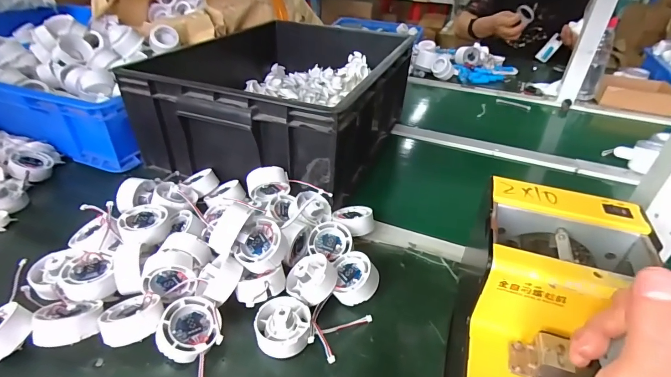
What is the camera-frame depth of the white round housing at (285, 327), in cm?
36.3
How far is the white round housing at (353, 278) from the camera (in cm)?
40.8
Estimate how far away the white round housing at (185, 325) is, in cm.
34.6
